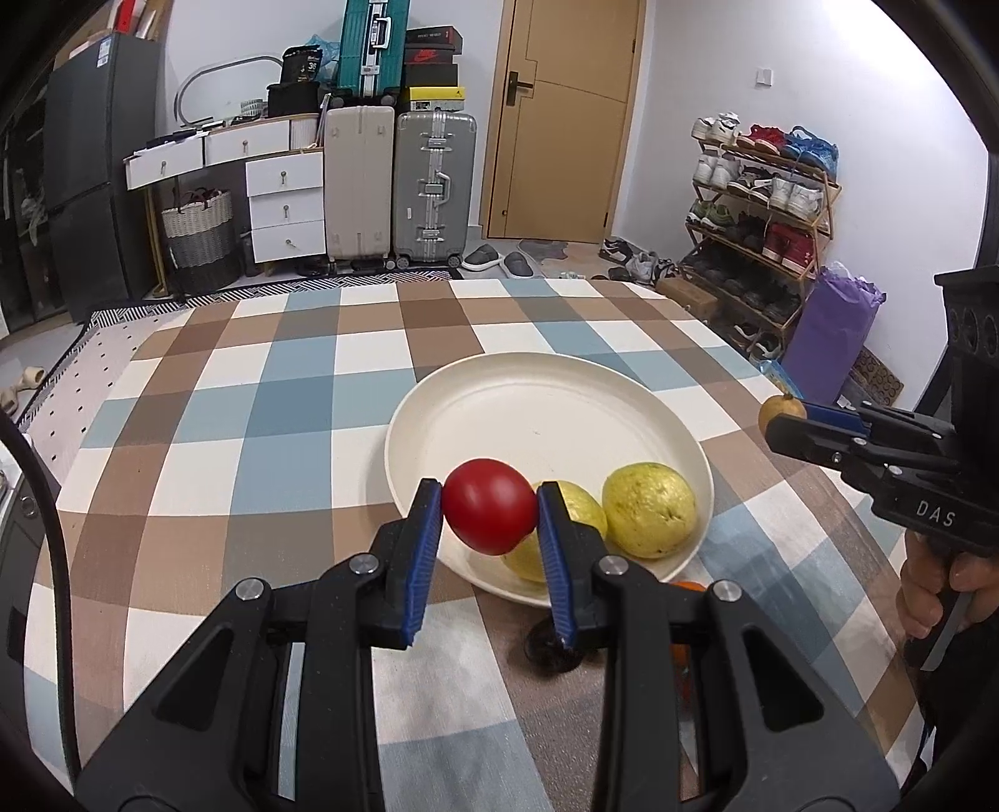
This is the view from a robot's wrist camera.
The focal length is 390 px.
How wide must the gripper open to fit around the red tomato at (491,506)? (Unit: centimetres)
About 3.1 centimetres.
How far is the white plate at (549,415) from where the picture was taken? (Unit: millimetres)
About 331 millimetres.
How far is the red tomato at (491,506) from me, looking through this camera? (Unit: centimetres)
About 11.1 centimetres.
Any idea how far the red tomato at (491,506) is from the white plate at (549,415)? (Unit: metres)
About 0.226 metres.
